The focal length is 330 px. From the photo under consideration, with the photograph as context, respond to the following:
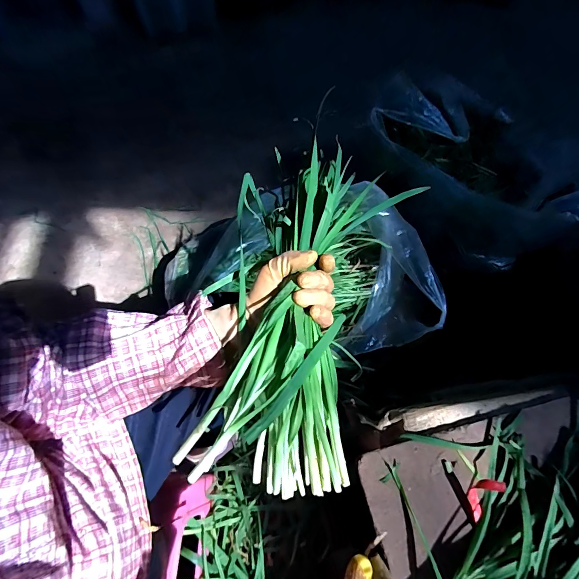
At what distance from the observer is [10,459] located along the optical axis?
8.95 inches

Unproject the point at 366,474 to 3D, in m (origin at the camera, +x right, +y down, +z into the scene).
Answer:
(0.096, 0.231, 0.407)

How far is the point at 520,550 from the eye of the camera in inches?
13.33

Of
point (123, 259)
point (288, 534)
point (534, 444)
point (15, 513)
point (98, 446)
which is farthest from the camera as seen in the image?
point (123, 259)

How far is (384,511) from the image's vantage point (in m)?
0.387

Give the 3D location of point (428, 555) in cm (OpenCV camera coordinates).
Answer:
(15.3, 29.4, 36.0)

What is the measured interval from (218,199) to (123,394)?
36.03 inches

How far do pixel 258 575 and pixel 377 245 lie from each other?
67.0 cm

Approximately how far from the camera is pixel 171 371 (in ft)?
1.076

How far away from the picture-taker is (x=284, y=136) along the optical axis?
1.371 m

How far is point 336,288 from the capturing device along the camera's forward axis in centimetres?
67.6

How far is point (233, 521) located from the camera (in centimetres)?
61.3

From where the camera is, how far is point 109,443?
0.368 meters

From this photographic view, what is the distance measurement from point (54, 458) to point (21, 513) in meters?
0.130

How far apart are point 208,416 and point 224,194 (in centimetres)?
97.9

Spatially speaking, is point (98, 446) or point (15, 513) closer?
point (15, 513)

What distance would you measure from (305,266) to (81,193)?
3.886 ft

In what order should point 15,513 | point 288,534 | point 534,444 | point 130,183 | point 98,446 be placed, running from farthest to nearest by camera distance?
point 130,183
point 288,534
point 534,444
point 98,446
point 15,513

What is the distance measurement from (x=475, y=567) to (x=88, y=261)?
1100 millimetres

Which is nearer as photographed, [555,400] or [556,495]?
[556,495]

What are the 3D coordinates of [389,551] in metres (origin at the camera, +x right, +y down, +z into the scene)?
(0.112, 0.294, 0.365)

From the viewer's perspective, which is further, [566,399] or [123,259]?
[123,259]

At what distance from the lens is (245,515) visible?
2.016ft
